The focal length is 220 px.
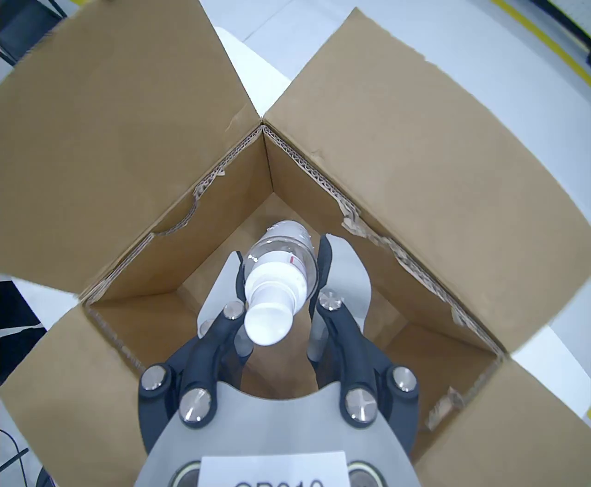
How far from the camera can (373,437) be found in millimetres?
53

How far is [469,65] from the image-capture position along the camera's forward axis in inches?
41.09

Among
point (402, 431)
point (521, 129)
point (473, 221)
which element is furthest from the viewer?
point (521, 129)

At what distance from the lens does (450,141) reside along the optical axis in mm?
173

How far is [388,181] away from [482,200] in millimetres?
75

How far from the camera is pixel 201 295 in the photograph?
334 millimetres

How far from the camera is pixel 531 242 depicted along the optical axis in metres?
0.168

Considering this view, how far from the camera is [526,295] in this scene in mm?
171

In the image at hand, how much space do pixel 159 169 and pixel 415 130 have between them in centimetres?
20.7

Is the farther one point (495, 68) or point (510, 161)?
point (495, 68)

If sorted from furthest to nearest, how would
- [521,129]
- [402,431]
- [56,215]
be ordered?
1. [521,129]
2. [56,215]
3. [402,431]

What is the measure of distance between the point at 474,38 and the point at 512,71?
27.0 cm

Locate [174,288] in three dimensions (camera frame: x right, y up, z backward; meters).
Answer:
(-0.172, -0.064, -0.325)

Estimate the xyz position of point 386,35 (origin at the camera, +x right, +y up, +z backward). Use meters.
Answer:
(0.081, 0.180, -0.176)

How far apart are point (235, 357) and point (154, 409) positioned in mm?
29

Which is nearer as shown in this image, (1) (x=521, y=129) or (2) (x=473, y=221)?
(2) (x=473, y=221)

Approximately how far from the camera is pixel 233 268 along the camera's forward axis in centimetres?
11.3

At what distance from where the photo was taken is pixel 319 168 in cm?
19.2

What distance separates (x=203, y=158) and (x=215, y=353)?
0.167 meters

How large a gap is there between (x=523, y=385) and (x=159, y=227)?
33.6cm

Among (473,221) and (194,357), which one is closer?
(194,357)

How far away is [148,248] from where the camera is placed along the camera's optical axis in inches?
8.19

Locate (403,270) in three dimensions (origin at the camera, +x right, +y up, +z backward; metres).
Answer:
(0.099, -0.023, -0.198)
